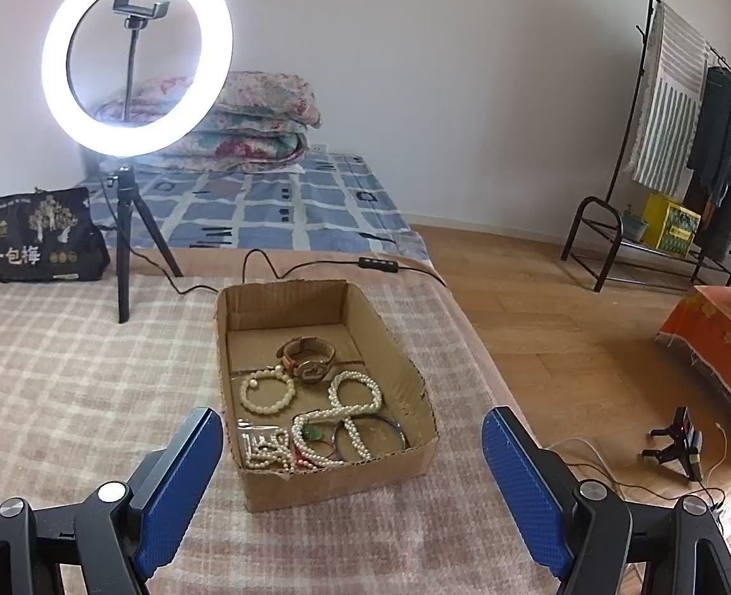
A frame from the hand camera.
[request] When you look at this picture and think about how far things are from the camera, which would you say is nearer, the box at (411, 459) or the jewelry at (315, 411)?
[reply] the box
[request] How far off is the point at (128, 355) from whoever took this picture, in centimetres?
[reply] 38.9 centimetres
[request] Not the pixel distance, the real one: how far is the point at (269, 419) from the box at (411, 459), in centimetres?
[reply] 14.5 centimetres
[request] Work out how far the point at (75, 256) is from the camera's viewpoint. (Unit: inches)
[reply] 18.5 inches
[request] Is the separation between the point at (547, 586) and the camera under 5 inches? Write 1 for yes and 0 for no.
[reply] 0
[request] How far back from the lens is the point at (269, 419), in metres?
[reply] 0.352 metres
